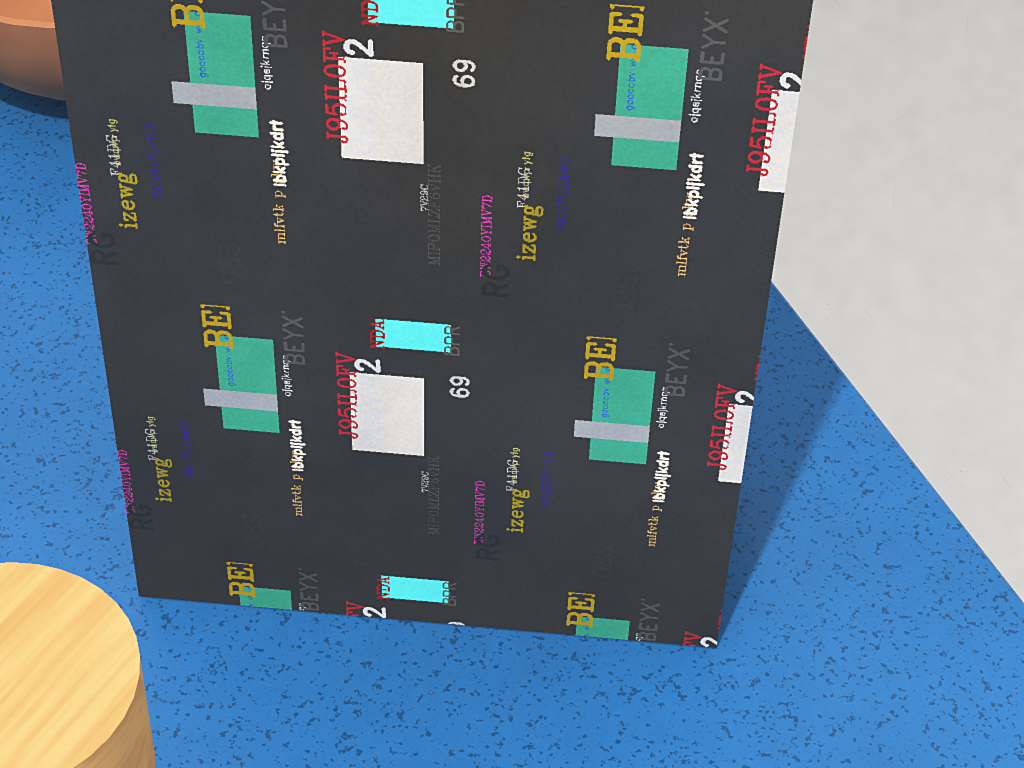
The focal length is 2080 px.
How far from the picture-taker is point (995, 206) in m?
2.018

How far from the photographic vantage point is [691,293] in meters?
0.431

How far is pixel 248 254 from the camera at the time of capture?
0.435 m

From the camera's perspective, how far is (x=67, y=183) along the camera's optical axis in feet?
2.081

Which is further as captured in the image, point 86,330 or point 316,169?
point 86,330

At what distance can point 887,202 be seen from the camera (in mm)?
2018

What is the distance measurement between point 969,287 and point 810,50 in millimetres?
394

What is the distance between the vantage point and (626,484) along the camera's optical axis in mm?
472

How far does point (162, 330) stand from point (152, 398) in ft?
0.070

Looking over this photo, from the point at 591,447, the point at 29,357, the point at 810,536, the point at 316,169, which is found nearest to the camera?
the point at 316,169

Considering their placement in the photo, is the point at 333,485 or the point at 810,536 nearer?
the point at 333,485

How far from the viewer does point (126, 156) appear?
0.420 metres

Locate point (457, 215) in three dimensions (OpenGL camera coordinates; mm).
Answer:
(-11, 34, -423)

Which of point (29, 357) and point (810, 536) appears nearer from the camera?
point (810, 536)

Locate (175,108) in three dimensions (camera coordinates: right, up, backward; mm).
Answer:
(-66, 54, -411)

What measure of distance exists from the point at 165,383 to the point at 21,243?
169 millimetres

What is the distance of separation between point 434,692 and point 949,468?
1320 mm

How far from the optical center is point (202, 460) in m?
0.480

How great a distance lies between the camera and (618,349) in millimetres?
444

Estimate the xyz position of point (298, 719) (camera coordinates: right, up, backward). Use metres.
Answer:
(-0.050, -0.079, -0.490)

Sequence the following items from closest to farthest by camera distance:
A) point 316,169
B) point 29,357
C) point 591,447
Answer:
point 316,169
point 591,447
point 29,357

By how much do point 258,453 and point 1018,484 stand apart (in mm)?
1362

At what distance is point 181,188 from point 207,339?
4.2 cm
